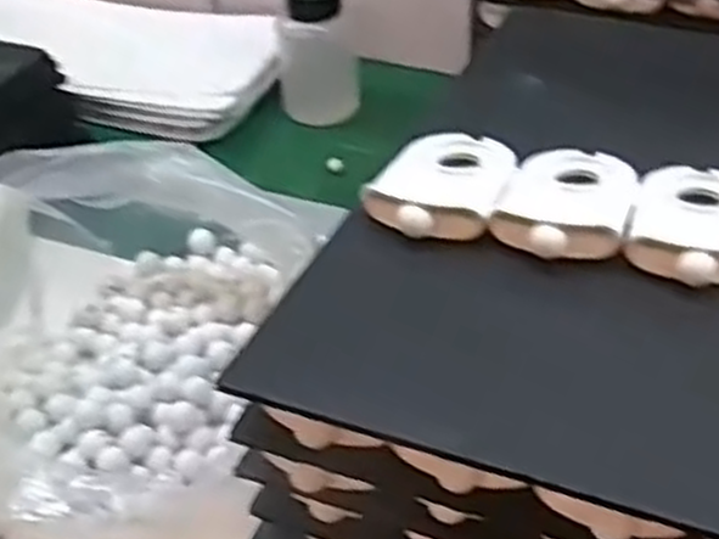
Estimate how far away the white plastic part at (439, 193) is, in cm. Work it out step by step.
Endpoints: (362, 187), (506, 186)
Actual size ≈ 6.9 cm
Size in the image = √((506 − 362)² + (187 − 186)²) = 144 px
Focal length ≈ 950 px
Distance = focal length × actual size ÷ size in the image = 950 × 6.9 ÷ 144 = 45.5 cm
